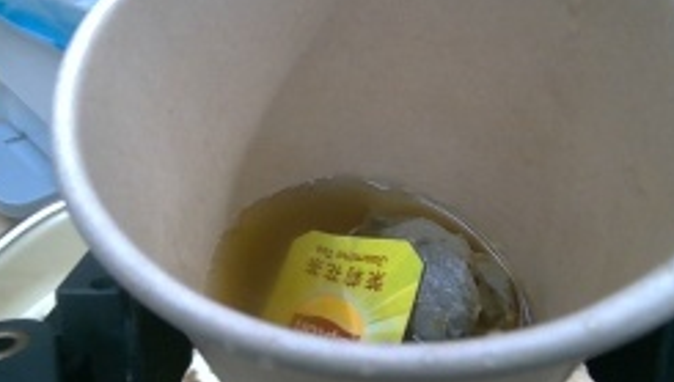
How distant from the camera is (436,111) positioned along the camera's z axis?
0.375ft

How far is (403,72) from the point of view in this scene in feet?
0.363

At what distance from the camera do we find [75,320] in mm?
70

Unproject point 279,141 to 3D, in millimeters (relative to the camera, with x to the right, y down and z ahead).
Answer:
(-11, -10, 118)

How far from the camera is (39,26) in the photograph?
250 mm

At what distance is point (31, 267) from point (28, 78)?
0.141 meters

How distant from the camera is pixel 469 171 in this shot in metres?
0.117

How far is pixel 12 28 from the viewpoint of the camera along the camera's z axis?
10.66 inches

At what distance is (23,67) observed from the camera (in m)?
0.291

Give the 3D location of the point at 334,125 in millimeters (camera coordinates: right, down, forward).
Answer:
(-1, -13, 121)

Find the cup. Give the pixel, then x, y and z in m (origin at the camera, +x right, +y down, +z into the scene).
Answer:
[405, 122], at (0.014, -0.014, 0.119)

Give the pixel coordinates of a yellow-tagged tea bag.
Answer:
(350, 287)

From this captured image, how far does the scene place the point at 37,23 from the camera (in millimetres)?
250
